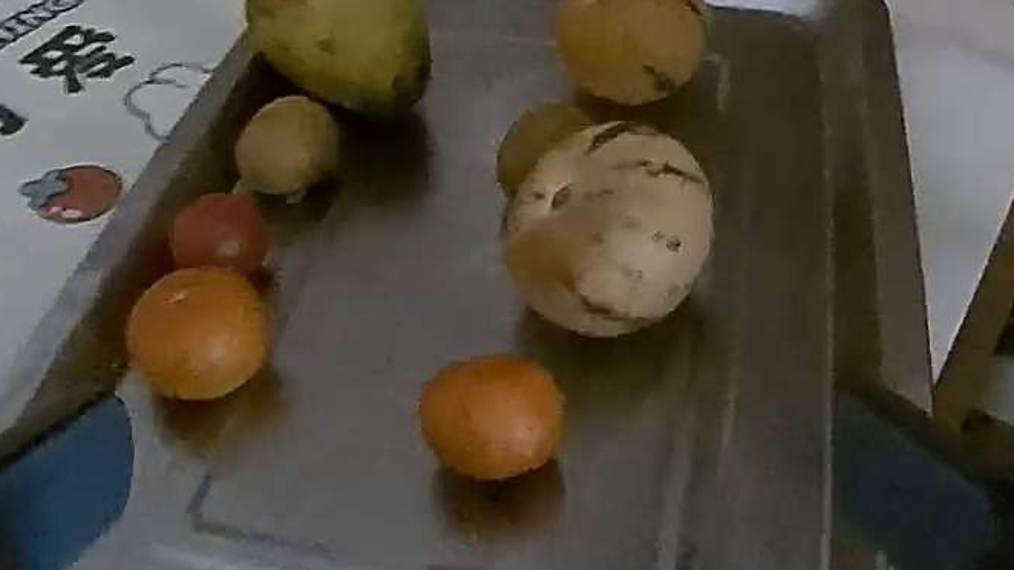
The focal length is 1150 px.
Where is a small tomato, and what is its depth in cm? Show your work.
Location: (221, 235)
Edge pixels: (169, 233), (268, 233)
Size in the image = 268 - 169 = 99 px
Actual size ≈ 2.6 cm
Depth = focal length × actual size / size in the image = 1150 × 2.6 / 99 = 30.2 cm
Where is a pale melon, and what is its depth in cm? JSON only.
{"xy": [607, 230], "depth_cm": 24.5}
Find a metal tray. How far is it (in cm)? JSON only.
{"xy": [778, 293], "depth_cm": 27.8}
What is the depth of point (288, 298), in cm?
28.4
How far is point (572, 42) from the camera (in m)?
0.338
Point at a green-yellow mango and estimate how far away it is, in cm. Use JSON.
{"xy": [337, 34], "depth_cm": 32.2}
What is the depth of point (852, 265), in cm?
27.6
